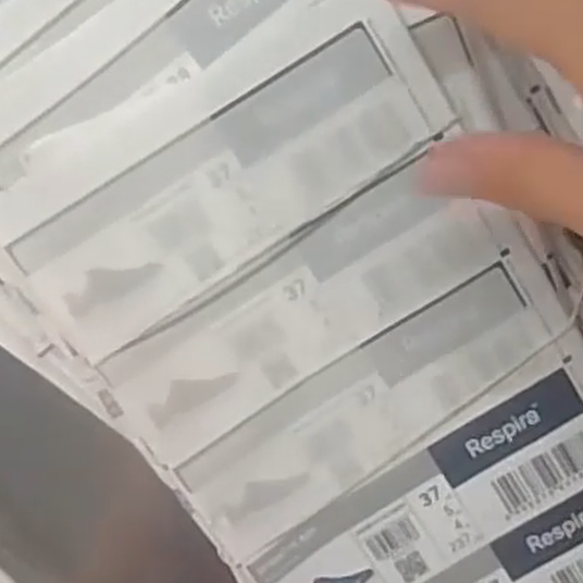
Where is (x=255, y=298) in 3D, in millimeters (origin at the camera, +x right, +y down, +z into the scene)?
(-11, 2, 277)

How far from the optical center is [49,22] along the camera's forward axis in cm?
28.0

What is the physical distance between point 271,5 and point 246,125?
1.44 inches

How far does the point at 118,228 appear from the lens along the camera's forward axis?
269 millimetres

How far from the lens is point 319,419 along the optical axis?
0.287 m

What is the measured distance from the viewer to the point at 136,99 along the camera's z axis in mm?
272

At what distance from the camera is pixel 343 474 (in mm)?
290

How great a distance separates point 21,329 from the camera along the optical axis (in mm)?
301

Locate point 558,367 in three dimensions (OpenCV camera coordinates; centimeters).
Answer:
(9.0, 2.6, 28.2)

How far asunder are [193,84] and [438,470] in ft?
0.495

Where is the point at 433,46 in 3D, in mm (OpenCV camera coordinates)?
(44, -75, 261)

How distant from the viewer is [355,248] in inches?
10.81

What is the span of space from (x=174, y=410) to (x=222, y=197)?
0.070 metres

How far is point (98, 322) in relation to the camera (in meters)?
0.269

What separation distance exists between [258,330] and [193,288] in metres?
0.025

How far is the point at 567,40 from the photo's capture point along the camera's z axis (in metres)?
0.187

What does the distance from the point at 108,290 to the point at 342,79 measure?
0.317 feet

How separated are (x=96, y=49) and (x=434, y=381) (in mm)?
151
